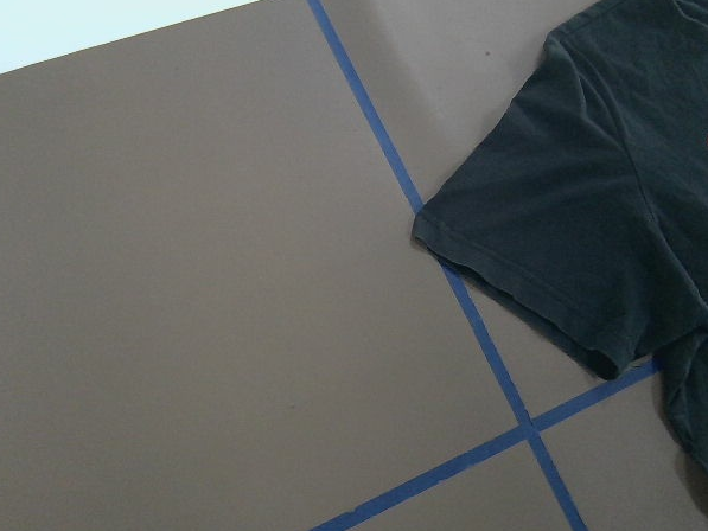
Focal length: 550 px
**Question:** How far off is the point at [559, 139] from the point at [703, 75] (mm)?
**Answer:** Looks like 163 mm.

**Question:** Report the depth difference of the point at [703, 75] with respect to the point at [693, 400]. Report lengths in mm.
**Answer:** Around 90 mm deeper.

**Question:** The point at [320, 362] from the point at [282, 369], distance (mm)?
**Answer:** roughly 27 mm

